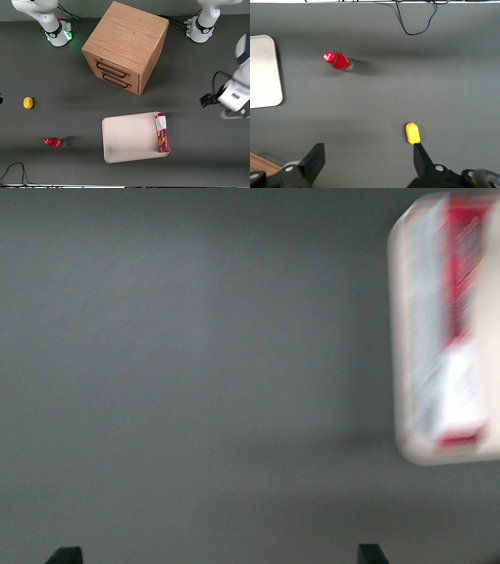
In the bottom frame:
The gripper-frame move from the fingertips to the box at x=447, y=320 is 19.1cm to the right, 7.9cm up and 27.6cm forward.
